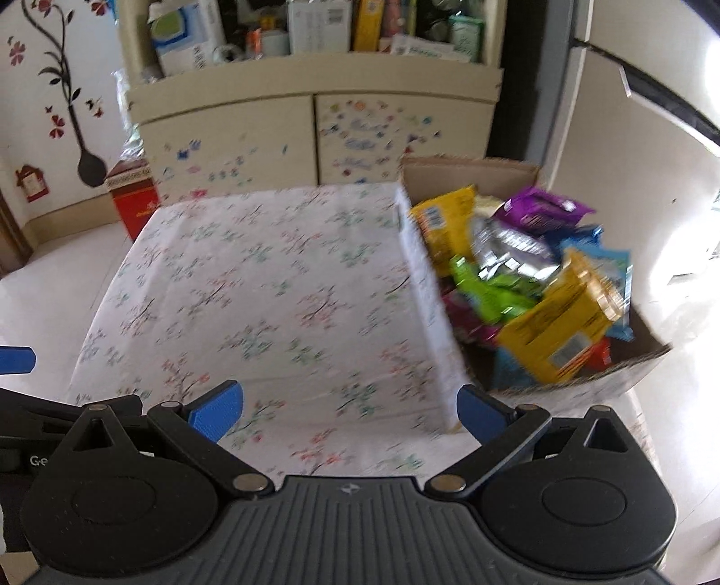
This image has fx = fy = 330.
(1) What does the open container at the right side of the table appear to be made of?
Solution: Cardboard
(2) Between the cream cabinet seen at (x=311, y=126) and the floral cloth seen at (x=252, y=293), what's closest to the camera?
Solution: the floral cloth
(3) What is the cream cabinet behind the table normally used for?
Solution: It is normally used for storing household items.
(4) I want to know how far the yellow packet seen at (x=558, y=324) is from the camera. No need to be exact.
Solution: 18 cm
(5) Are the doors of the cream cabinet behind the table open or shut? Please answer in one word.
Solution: Shut
